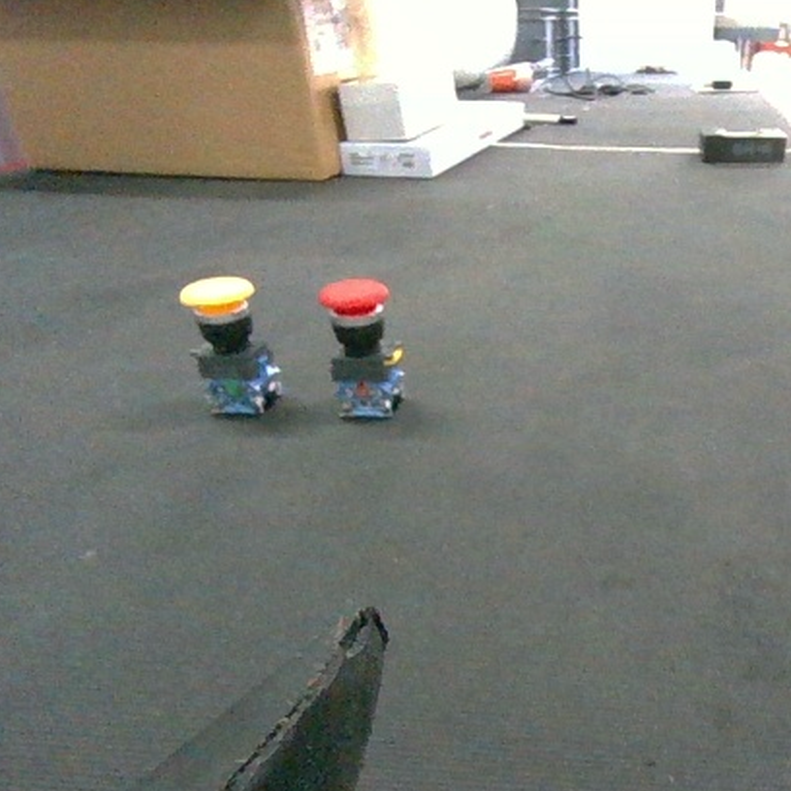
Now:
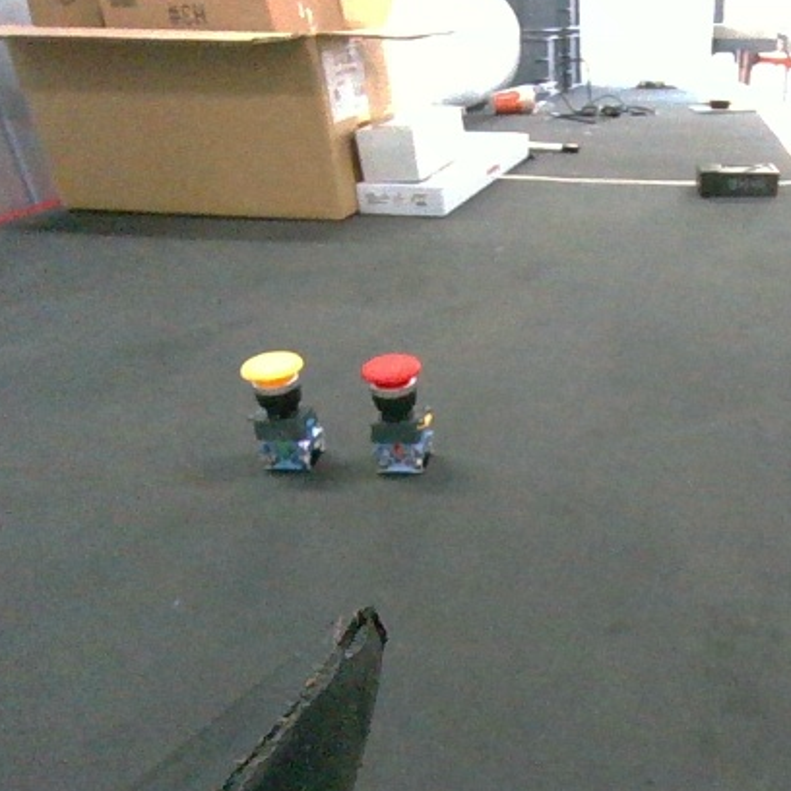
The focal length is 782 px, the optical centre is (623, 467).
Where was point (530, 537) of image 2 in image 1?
[512, 484]
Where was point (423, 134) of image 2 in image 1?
[410, 94]
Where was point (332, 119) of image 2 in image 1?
[312, 70]
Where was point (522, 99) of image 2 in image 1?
[519, 78]
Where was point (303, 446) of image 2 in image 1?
[255, 387]
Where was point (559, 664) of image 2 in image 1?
[542, 622]
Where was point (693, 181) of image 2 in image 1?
[695, 148]
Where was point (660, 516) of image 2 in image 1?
[663, 463]
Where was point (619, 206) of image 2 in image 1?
[618, 169]
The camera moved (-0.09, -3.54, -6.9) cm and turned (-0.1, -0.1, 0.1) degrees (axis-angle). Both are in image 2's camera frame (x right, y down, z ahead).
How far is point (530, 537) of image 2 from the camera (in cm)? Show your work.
In image 1: (512, 484)
Lens distortion: small
With the camera's turn undone = (512, 484) rotated by (0.1, 0.1, -0.1) degrees = (513, 483)
Parallax in y = 483 - 537 = -54 px
Pixels from centre = 483 - 467 = 16 px
Depth = (focal length * move down - pixels from centre * move ahead) / parallax = (782 * (-3.54) - 16 * (-6.9)) / (-54) = (-2768.28 - (-110.4)) / (-54) = -2657.88 / (-54) = 49.2 cm
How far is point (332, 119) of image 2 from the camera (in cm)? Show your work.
In image 1: (312, 70)
Lens distortion: small
With the camera's turn undone = (312, 70) rotated by (0.1, 0.1, -0.1) degrees = (313, 69)
Parallax in y = 69 - 119 = -50 px
Pixels from centre = 69 - 467 = -398 px
Depth = (focal length * move down - pixels from centre * move ahead) / parallax = (782 * (-3.54) - (-398) * (-6.9)) / (-50) = (-2768.28 - 2746.2) / (-50) = -5514.48 / (-50) = 110.3 cm
